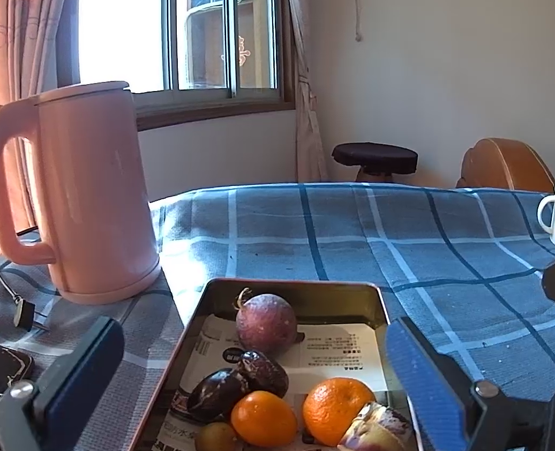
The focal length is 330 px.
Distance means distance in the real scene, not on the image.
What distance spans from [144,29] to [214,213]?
3.995 feet

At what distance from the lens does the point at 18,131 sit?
0.22 m

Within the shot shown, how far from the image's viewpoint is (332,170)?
263.5 cm

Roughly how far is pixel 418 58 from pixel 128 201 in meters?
2.54

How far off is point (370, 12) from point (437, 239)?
2.46m

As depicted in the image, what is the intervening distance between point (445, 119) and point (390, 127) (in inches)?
18.17

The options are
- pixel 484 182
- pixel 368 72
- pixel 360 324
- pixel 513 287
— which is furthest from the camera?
pixel 368 72

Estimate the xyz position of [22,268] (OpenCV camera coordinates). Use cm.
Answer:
(-31.4, 5.4, 31.2)

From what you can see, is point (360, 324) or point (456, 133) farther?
point (456, 133)

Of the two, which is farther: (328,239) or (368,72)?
(368,72)

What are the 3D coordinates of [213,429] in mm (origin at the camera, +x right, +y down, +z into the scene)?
(-35, 119, 161)

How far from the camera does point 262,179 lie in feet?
7.14

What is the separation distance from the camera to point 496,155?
132.3cm

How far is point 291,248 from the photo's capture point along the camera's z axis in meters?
0.42

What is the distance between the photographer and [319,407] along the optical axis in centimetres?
17.2

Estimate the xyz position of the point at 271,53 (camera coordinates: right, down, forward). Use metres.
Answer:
(-0.023, -1.249, 2.156)

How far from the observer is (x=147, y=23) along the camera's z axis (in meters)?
1.18

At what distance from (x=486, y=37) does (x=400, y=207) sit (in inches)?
93.74

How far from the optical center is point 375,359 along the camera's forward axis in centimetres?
24.7

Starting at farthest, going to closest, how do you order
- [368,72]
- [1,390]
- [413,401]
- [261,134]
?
[368,72] > [261,134] > [1,390] > [413,401]

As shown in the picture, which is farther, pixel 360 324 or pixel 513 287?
pixel 513 287

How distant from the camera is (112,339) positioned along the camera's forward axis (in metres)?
0.10

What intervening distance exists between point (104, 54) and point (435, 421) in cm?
139.3
